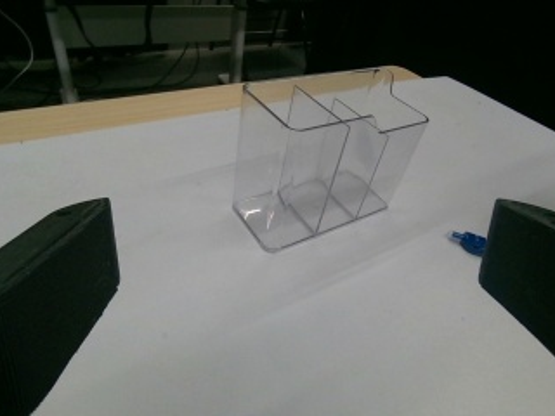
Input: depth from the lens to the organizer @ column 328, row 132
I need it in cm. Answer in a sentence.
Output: Measured from the camera, the organizer @ column 328, row 132 is 21.7 cm away.
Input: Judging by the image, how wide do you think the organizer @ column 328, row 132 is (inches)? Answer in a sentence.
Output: Measured across, the organizer @ column 328, row 132 comes to 5.2 in.
